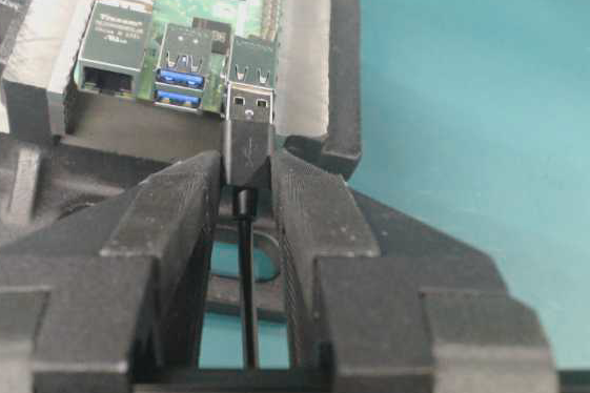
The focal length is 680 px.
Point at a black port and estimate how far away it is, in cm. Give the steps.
Pixel: (112, 83)
Edge pixels: (85, 77), (131, 87)
Size in the image = √((131 − 85)² + (87 − 77)²) = 47 px
Physical size ≈ 1.3 cm
Distance from the camera = focal length × physical size ÷ size in the image = 680 × 1.3 ÷ 47 = 18.8 cm
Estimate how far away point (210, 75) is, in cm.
21.0
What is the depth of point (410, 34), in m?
0.34
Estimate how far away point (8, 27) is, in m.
0.21
